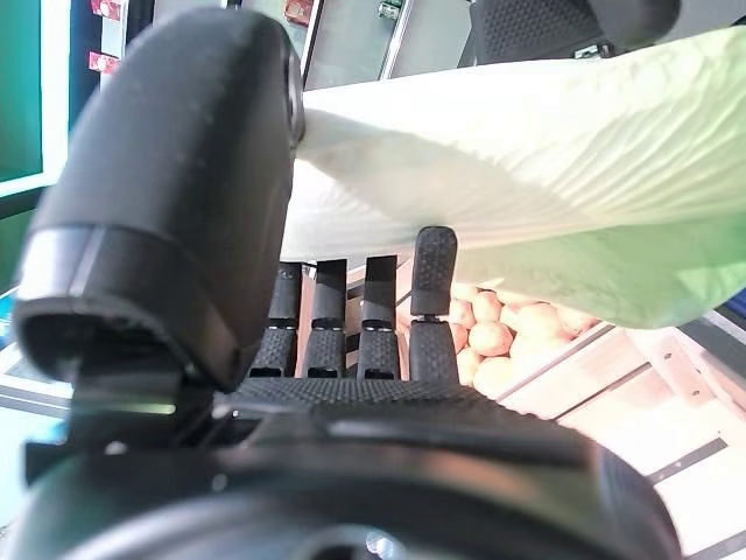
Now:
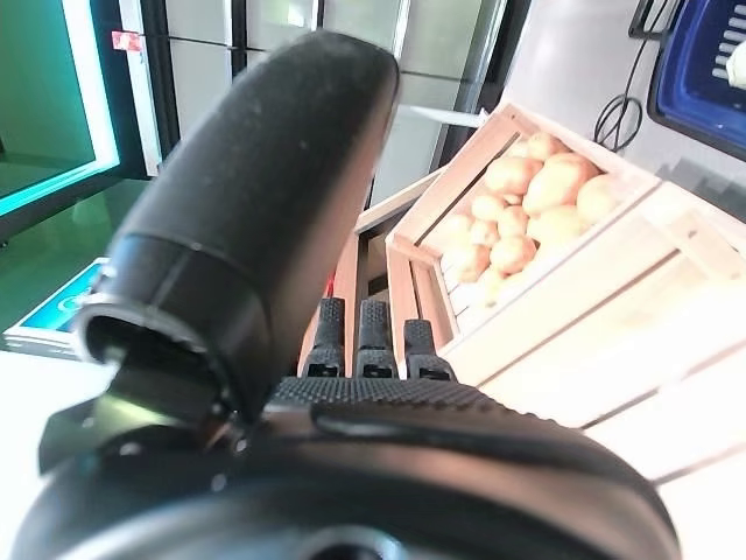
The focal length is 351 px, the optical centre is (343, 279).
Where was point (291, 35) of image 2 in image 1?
hidden
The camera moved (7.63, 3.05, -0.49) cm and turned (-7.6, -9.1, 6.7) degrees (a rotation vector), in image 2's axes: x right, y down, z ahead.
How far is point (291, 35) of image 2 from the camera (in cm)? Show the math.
Match in image 1: hidden, so can't triangulate
Depth by eye ≈ 209.2 cm
